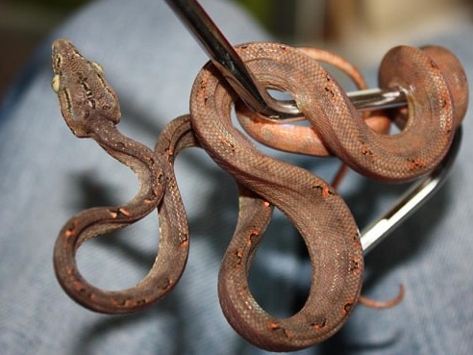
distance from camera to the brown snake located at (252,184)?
~10.7 in
